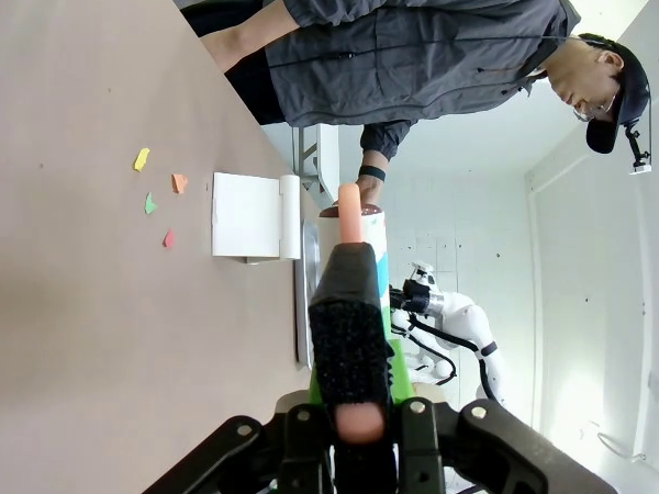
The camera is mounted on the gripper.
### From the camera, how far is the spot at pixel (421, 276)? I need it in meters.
1.09 metres

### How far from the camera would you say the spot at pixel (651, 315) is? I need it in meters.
1.83 metres

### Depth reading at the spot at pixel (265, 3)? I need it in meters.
0.67 metres

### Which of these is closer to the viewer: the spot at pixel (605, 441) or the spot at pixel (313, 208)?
The spot at pixel (313, 208)

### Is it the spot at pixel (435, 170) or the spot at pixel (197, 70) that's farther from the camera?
The spot at pixel (435, 170)

